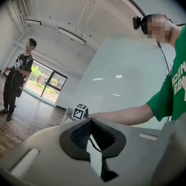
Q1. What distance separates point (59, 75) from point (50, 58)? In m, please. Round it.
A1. ~1.0 m

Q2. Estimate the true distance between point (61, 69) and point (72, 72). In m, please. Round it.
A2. ~0.7 m

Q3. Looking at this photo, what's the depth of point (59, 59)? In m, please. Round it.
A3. ~2.3 m

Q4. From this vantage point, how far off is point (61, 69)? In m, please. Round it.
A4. ~2.6 m

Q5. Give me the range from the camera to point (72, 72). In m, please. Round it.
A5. ~2.6 m

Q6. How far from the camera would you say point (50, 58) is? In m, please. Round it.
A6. ~1.9 m

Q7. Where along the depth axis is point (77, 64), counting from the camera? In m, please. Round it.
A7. ~2.8 m

